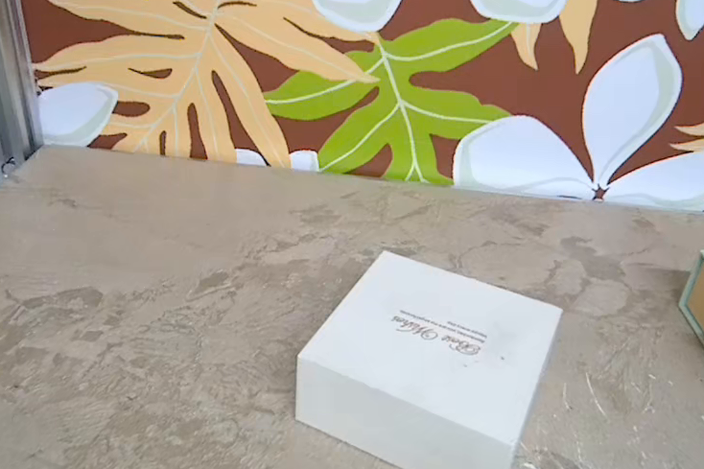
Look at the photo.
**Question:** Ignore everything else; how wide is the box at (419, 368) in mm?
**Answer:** ~91 millimeters.

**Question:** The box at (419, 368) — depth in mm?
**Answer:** ~265 millimeters.

